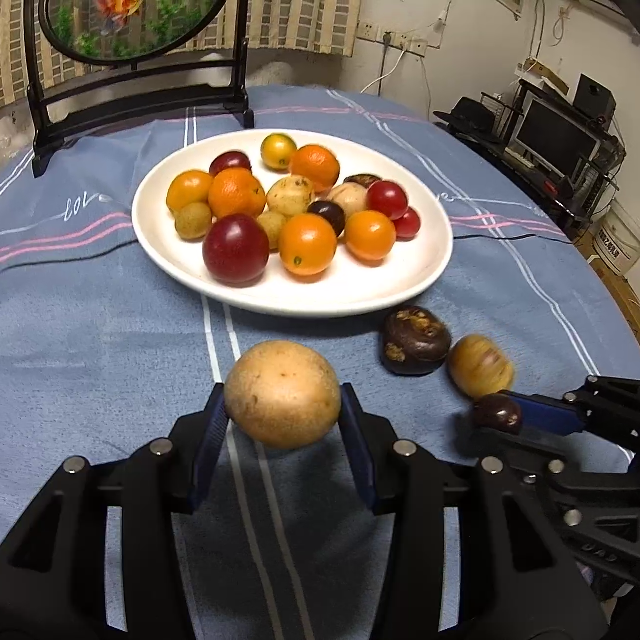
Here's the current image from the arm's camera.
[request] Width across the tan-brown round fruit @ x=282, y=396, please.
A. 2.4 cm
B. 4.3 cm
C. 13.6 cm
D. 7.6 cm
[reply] B
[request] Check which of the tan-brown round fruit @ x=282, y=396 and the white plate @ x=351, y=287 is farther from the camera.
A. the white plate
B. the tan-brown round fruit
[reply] A
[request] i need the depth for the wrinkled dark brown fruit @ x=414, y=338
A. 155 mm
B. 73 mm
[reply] A
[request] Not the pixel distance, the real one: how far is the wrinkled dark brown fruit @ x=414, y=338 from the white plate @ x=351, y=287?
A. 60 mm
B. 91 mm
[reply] A
